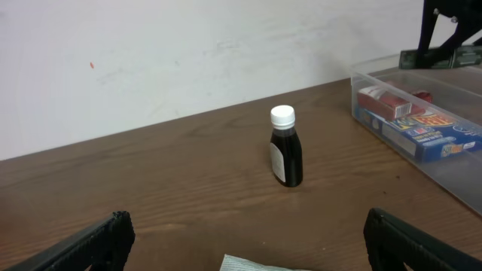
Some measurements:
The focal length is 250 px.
- Is it true that the part of the container seen at column 434, row 136 is anywhere but the right half of the image?
a) no b) yes
- a
- If the gripper moved sideways into the bottle seen at column 285, row 146, which side of the gripper, right or left, would lead into the contact, as the camera sees it?
a) left b) right
- b
